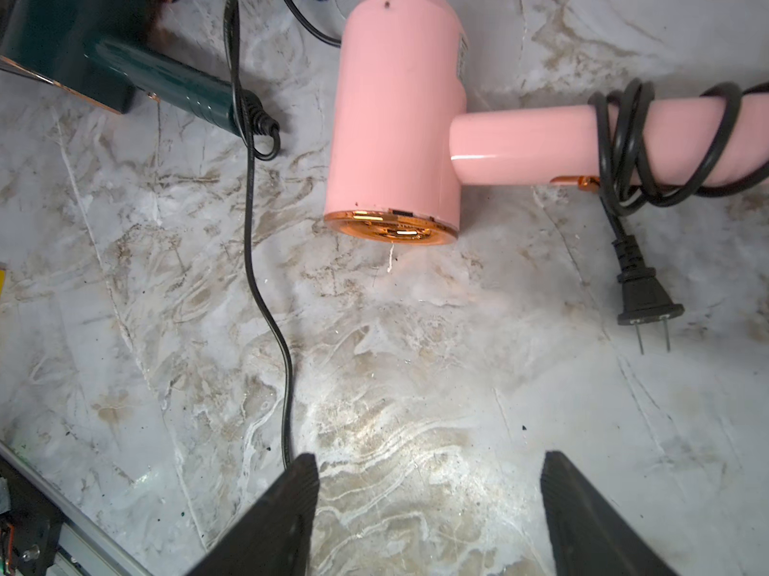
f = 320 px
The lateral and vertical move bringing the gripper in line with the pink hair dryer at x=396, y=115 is 1 inch left and 3 inches up.
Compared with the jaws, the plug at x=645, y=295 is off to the right.
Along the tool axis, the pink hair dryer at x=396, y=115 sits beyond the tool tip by 4 inches.
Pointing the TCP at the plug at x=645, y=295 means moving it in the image up.
